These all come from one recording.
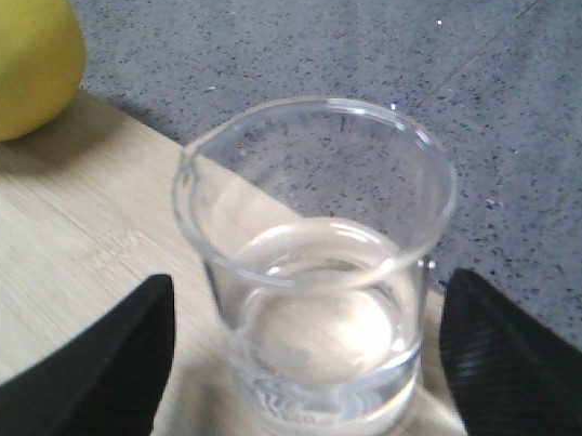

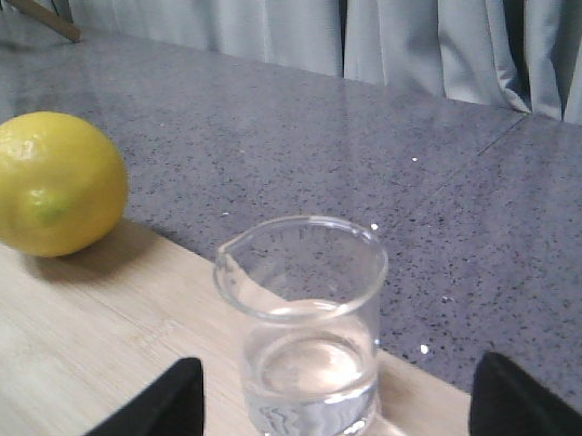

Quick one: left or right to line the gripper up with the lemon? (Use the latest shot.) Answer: left
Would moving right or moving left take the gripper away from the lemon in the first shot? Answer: right
